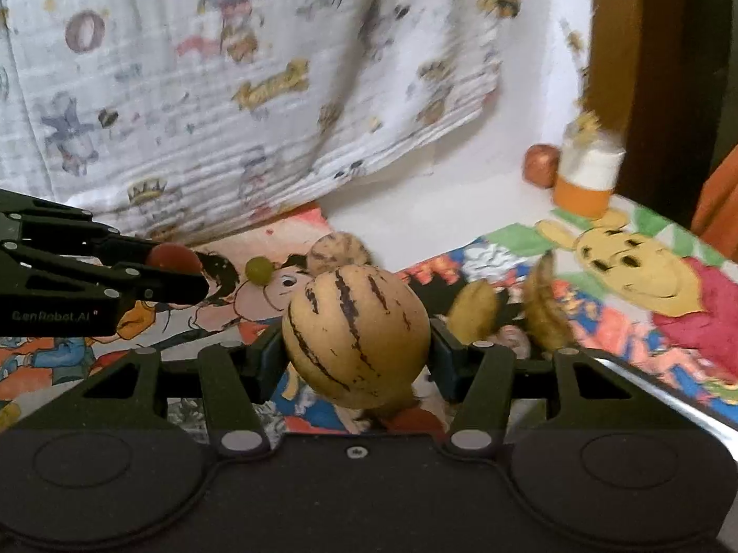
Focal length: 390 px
Is the striped tan melon at column 357, row 334 more than 7 cm wide, edge to edge?
1) No 2) Yes
1
Of the two, the tan fruit at column 473, row 311 and the striped tan melon at column 357, row 334, which one is farther back?
1) the tan fruit 2) the striped tan melon
1
